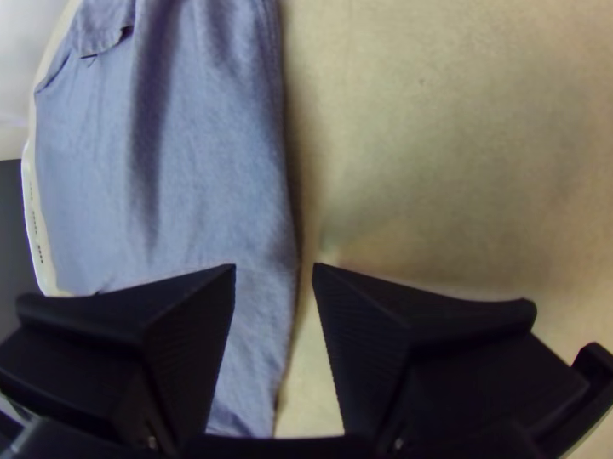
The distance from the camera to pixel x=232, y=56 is 12cm.
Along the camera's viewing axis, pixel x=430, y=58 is 8cm out.
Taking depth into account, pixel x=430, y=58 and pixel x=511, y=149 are 4cm apart.
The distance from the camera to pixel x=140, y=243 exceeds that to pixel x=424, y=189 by 9cm.
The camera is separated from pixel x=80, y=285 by 34cm.
